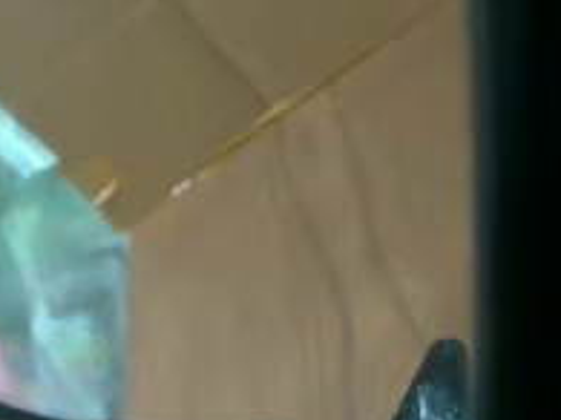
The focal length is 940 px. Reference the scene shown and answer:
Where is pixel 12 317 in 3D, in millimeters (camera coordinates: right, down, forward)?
(-284, 114, 1128)

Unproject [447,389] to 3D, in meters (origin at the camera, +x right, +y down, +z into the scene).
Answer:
(0.015, 0.016, 0.084)

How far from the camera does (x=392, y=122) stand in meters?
0.851

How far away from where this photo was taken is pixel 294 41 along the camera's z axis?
3.201ft

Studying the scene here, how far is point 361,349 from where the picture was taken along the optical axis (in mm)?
678

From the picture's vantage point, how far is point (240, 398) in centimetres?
73.3

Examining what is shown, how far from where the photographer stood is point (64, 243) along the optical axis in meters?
1.083

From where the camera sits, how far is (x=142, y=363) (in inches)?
33.61

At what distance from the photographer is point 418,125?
0.818 m

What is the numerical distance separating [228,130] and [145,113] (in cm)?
8.7

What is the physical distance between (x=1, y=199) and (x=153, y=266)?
0.196 metres

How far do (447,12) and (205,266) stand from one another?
33.9 cm

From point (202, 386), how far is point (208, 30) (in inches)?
14.60

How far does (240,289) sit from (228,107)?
250 mm

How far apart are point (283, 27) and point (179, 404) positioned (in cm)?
39.3

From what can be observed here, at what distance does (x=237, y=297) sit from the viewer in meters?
0.826

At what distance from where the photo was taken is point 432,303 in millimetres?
657

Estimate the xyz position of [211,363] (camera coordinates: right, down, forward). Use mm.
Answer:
(-49, 120, 787)
